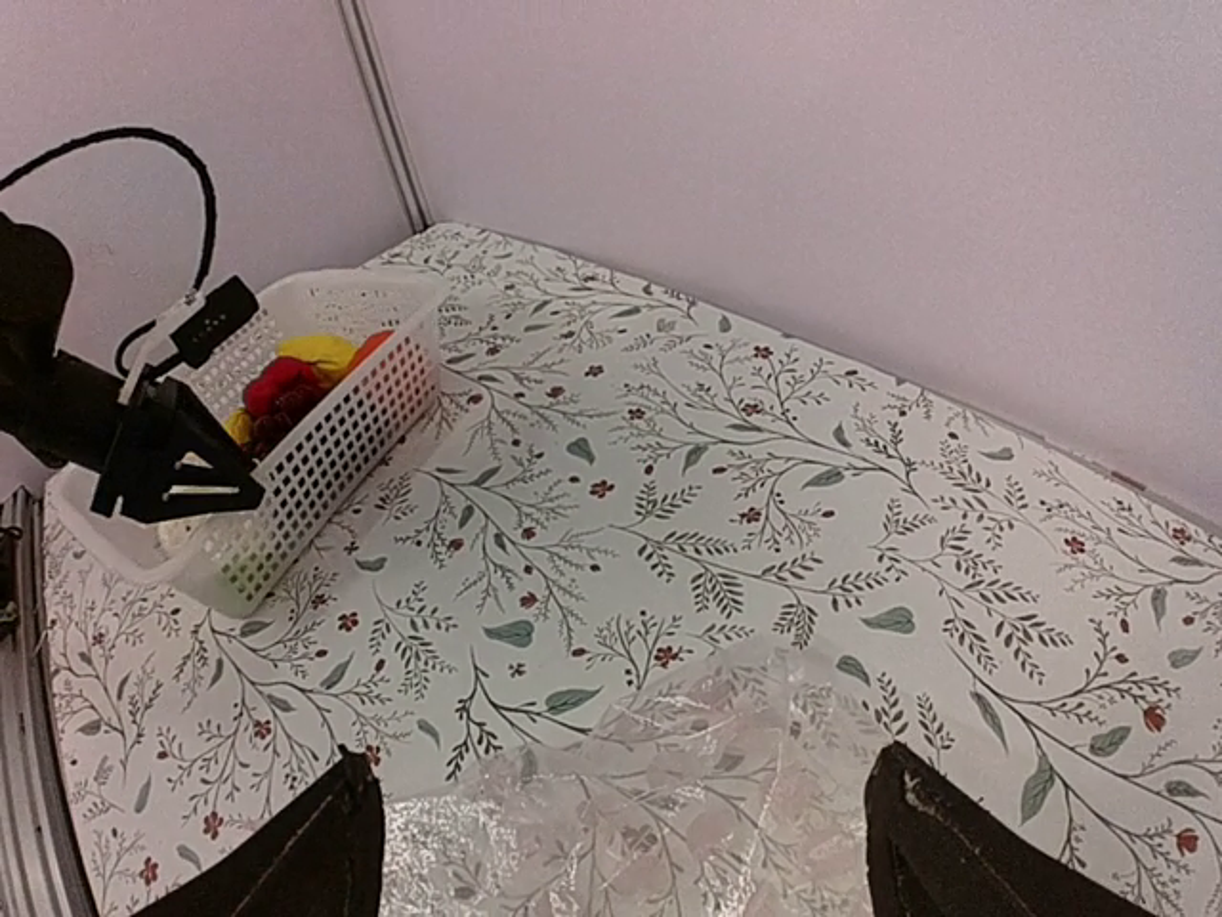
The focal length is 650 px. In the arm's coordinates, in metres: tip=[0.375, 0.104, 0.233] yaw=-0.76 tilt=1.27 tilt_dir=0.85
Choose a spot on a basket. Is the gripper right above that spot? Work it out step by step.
Basket: at (327, 419)
Spot straight below the gripper: below the image
Gap right in the image: about -0.235 m
Gap up in the image: about 0.316 m
Image right, in the arm's axes = (cos(yaw), sin(yaw)) = (cos(-0.76), sin(-0.76)) = (0.725, -0.689)
Image up, in the arm's axes = (-sin(yaw), cos(yaw)) = (0.689, 0.725)
Move = gap right * image right + gap up * image up = -0.235 * (0.725, -0.689) + 0.316 * (0.689, 0.725) = (0.047, 0.391) m
Goal = tip + move = (0.375, 0.104) + (0.047, 0.391) = (0.422, 0.495) m
Distance to move = sqrt(0.047^2 + 0.391^2) = 0.394 m
Lined up (within 0.02 m)? 0.394 >= 0.02, so no
